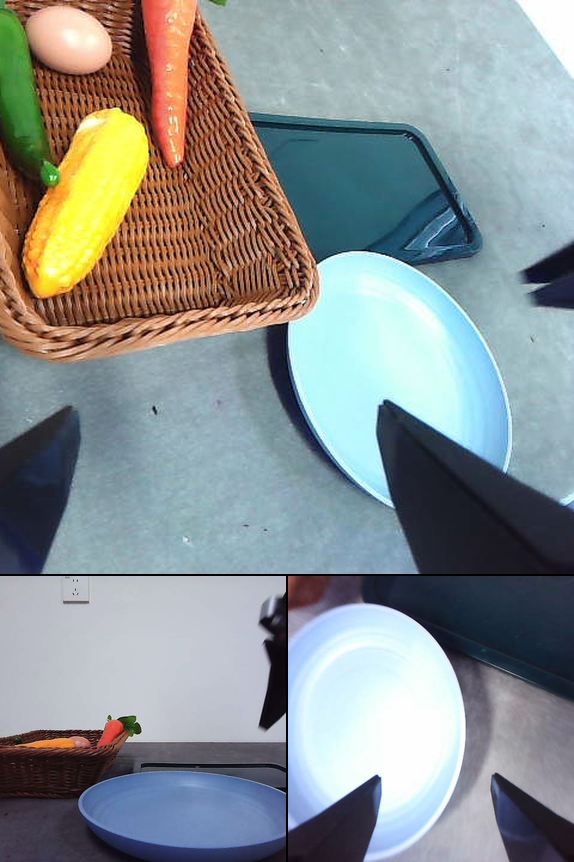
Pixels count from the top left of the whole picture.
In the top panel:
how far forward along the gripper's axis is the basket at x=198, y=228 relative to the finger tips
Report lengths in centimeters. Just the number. 27.8
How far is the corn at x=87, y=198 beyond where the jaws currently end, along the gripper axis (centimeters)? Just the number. 19.6
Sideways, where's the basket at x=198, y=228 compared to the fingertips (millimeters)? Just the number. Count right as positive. -24
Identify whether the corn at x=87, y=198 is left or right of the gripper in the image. left
